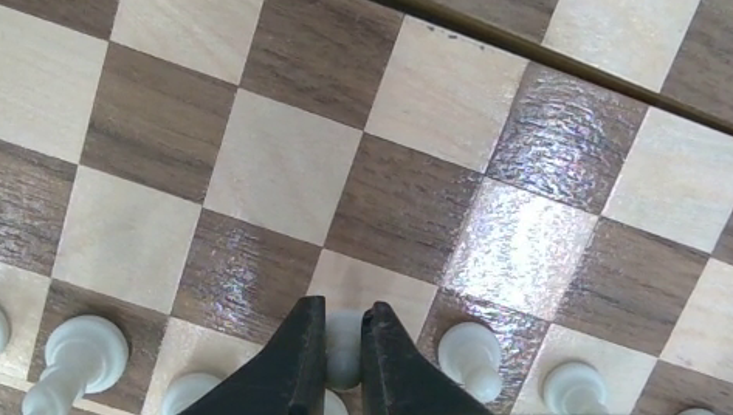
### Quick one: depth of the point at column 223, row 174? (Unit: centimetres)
Approximately 15.9 cm

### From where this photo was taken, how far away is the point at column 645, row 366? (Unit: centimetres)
Approximately 17.3 cm

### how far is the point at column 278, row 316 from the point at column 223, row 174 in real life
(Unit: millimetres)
Approximately 38 mm

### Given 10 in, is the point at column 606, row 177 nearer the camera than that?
Yes

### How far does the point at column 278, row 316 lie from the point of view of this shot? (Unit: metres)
Approximately 0.168 m

